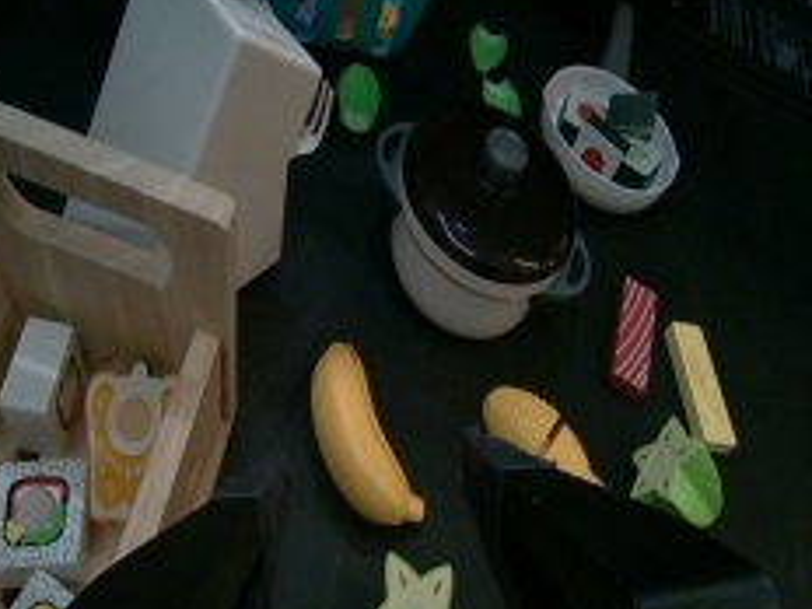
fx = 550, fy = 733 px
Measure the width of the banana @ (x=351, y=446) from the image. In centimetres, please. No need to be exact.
3 centimetres

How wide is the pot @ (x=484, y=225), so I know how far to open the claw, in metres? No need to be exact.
0.10 metres

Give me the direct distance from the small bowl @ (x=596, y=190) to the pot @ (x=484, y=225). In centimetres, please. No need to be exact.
14 centimetres

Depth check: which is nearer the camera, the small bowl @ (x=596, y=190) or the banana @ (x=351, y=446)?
the banana

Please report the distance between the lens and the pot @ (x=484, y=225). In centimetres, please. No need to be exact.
28 centimetres

